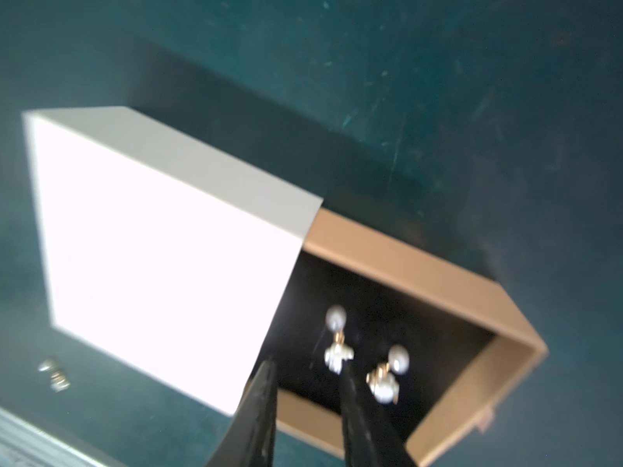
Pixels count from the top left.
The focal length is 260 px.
> Estimate the camera's range to pixel column 135, row 344.
11.2 cm, roughly.
> how far the pulled-out drawer located at column 407, row 262 from pixel column 249, row 234
It's about 5.7 cm.
> What depth does the camera see the pulled-out drawer located at column 407, row 262 at?
It's 9.7 cm away.
> Of the two, pixel column 468, row 355 and pixel column 101, row 175, which one is farther back?
Pixel column 468, row 355 is further away.
> Now determine: pixel column 41, row 378 or pixel column 249, row 234, which is farther from the camera?
That's pixel column 41, row 378.
> How much is the distance from pixel column 488, row 183 to pixel column 101, row 175?
I get 13.6 cm.
> Report the point-to-point distance between pixel column 41, row 378 and pixel column 468, row 355.
Roughly 32.0 cm.
